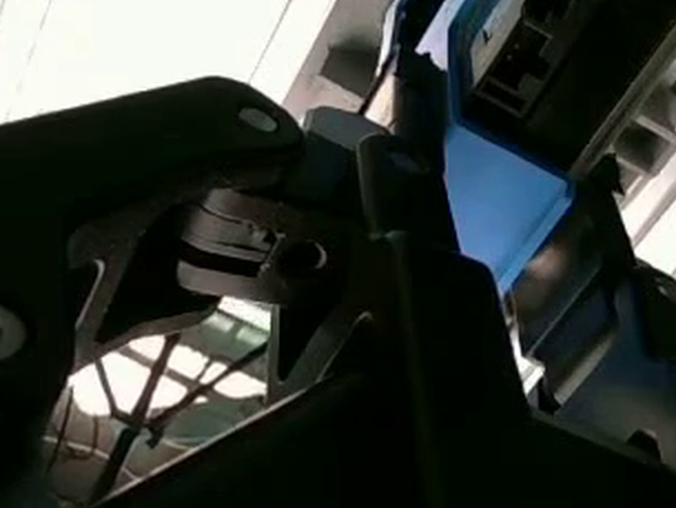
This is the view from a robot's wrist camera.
Question: What's the length of the vector from the surface at 109,220 to the surface at 552,327?
Answer: approximately 7.0 centimeters

Question: Quick check: how far is the surface at 134,160 from the surface at 229,466?
Answer: approximately 3.6 centimeters

Question: The surface at 552,327 or the surface at 56,16: which one is nearer the camera?
Answer: the surface at 552,327

Question: Compare the surface at 109,220 with the surface at 674,236: which one is closer to the camera?
Answer: the surface at 109,220

Question: Please give distance of the surface at 674,236 from the surface at 65,269.
Answer: approximately 52.3 centimeters

